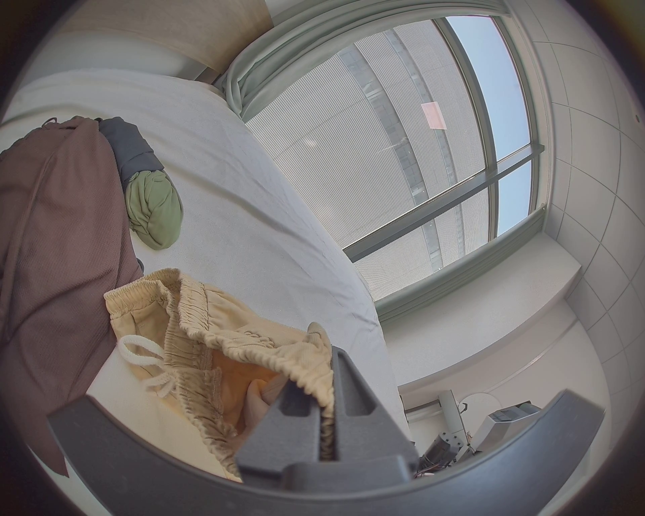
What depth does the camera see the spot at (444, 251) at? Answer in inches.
61.1 inches.
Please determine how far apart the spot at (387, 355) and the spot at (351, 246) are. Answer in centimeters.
94.4 centimeters.
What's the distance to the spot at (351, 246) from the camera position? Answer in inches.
61.8 inches.
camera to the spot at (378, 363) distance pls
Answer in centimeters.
81.5 centimeters.
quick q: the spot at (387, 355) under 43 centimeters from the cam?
No.
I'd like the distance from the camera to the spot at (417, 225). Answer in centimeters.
135.4 centimeters.
